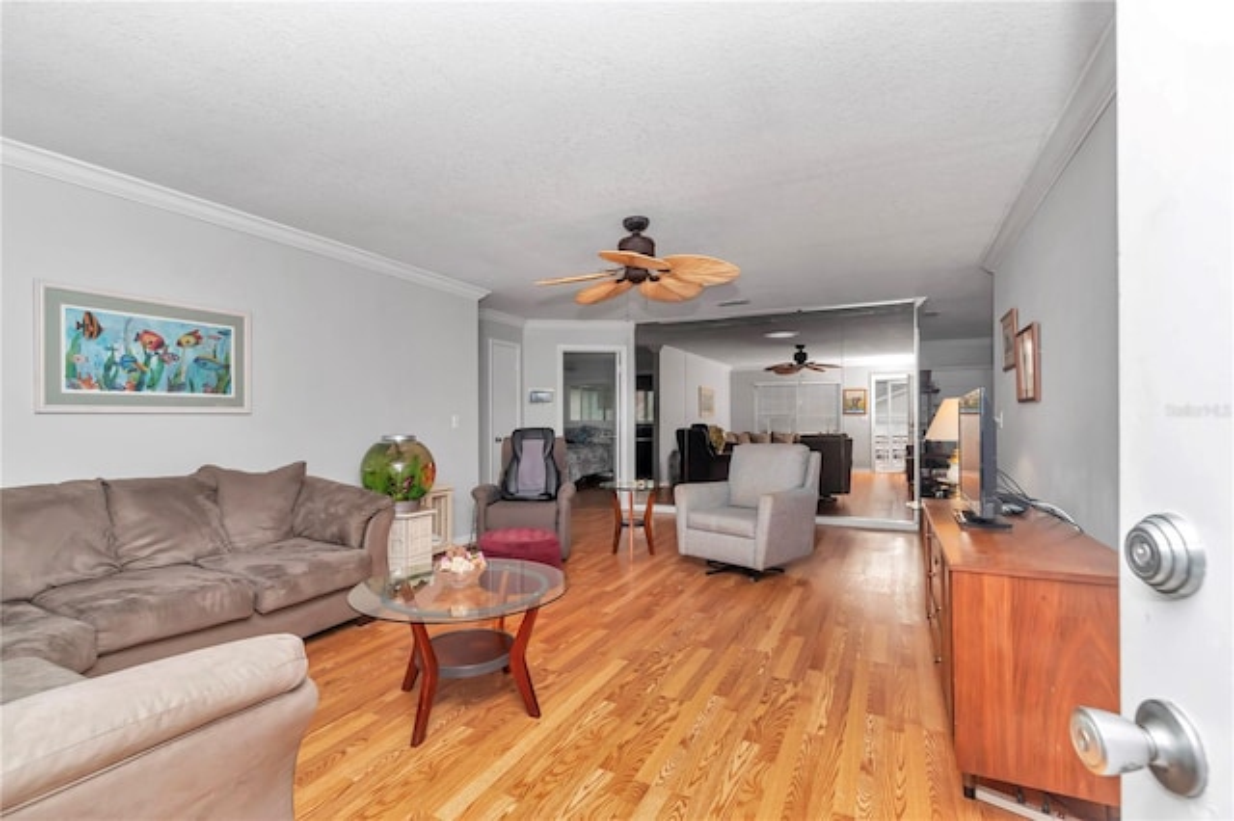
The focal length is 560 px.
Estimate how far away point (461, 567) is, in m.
2.566
